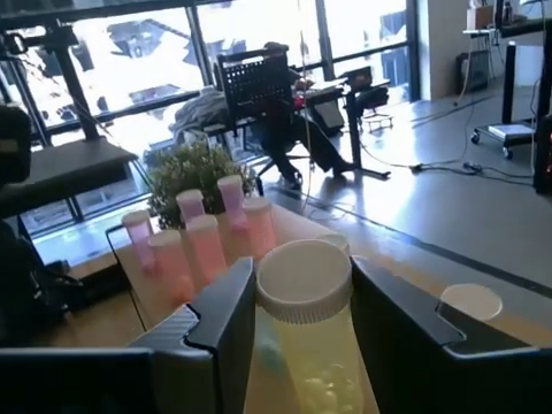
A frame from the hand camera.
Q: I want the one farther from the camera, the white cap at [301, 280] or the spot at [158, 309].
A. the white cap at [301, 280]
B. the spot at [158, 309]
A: B
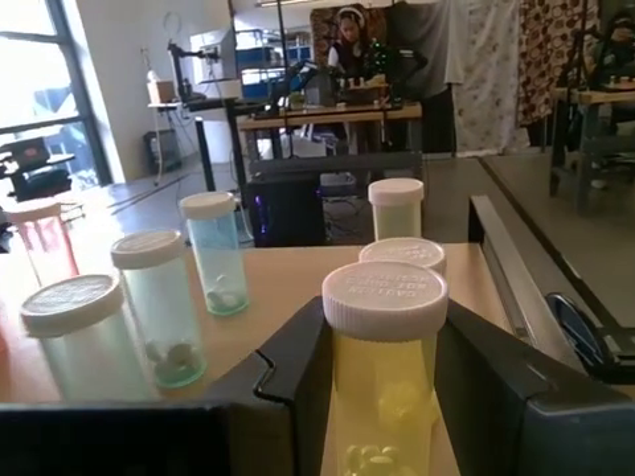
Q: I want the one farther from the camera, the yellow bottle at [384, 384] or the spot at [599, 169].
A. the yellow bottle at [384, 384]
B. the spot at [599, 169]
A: B
